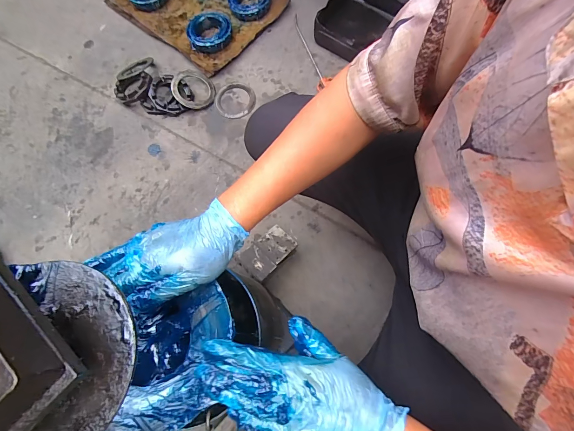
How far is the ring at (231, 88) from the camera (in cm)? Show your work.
Endpoints: (214, 100), (256, 100)
True size: about 12.7 cm
Size in pixels = 256 - 214 = 42 px
Focal length: about 320 px
Distance from the camera = focal length * true size / size in pixels = 320 * 12.7 / 42 = 96.8 cm
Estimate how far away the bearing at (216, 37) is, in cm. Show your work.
Endpoints: (186, 32), (232, 32)
True size: about 14.5 cm
Size in pixels = 232 - 186 = 46 px
Distance from the camera = focal length * true size / size in pixels = 320 * 14.5 / 46 = 100.9 cm
